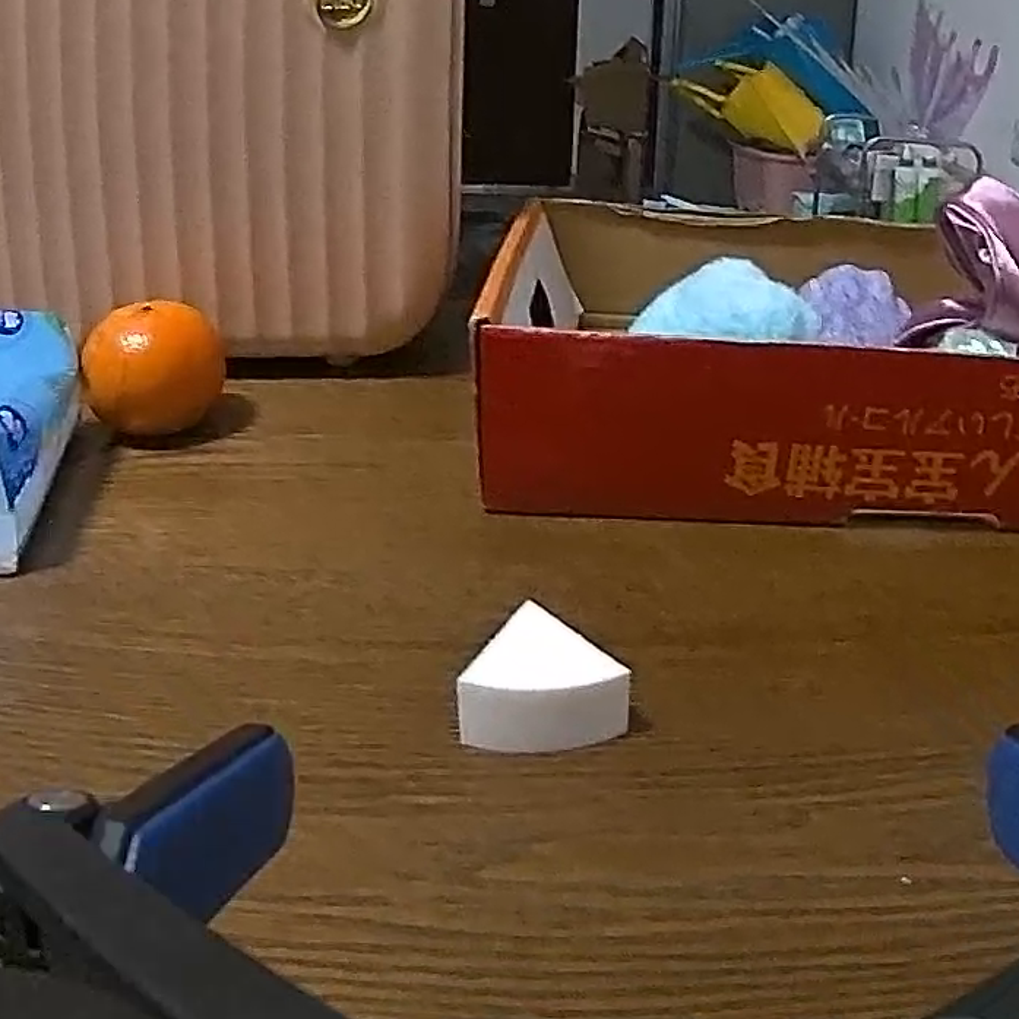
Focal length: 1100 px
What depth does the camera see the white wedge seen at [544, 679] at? Looks like 27.2 centimeters.
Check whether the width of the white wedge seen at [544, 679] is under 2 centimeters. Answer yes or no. no
